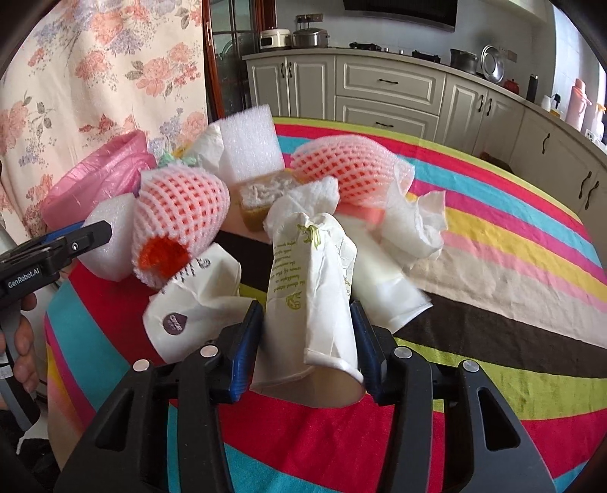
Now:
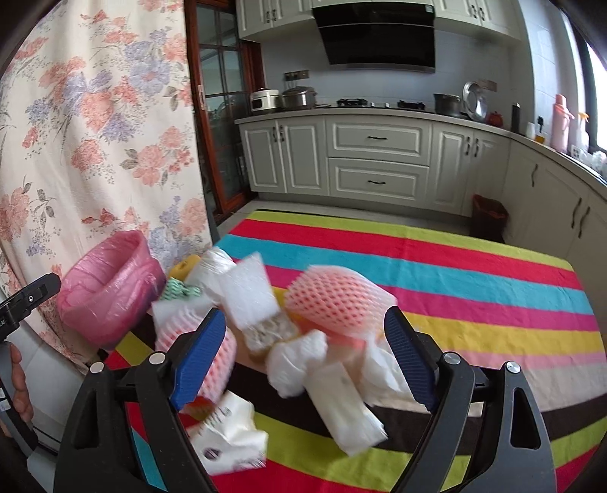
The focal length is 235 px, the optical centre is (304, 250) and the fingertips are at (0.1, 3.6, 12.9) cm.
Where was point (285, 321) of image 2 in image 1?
[290, 178]
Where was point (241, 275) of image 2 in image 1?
[245, 120]
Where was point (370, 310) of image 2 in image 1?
[389, 170]
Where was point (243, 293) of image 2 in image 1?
[245, 140]
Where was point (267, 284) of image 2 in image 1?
[273, 136]
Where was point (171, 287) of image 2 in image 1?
[165, 158]
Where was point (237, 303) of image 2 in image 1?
[237, 152]
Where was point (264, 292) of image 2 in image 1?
[270, 144]
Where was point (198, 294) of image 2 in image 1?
[194, 163]
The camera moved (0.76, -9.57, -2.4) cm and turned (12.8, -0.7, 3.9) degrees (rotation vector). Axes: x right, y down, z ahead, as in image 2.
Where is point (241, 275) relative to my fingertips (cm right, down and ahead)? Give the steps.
In image 1: (245, 120)
Lens distortion: too large to triangulate
Depth by eye ~ 23.6 cm
Right of the camera ~ -6.5 cm
Down from the camera ~ 2.5 cm
Offset = (right, down, depth) - fingertips = (-6.5, 2.5, 23.6) - (0.1, 3.6, 12.9) = (-6.6, -1.1, 10.7) cm
Would closing now pinch that exact spot? no
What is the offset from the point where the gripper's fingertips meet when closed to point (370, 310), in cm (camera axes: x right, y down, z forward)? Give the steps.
In image 1: (389, 170)
Lens distortion: too large to triangulate
Depth by eye ~ 23.2 cm
Right of the camera ~ 6.8 cm
Down from the camera ~ 6.2 cm
Offset = (right, down, depth) - fingertips = (6.8, 6.2, 23.2) - (0.1, 3.6, 12.9) = (6.7, 2.6, 10.3) cm
Would closing now pinch that exact spot? no
